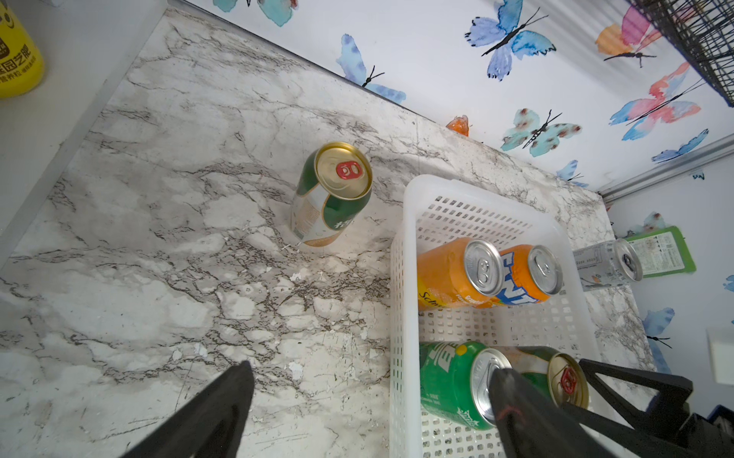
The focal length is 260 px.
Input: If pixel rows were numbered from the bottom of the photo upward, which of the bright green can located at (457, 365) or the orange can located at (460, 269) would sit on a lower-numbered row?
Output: the bright green can
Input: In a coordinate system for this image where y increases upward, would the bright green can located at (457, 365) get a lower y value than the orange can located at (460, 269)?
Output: yes
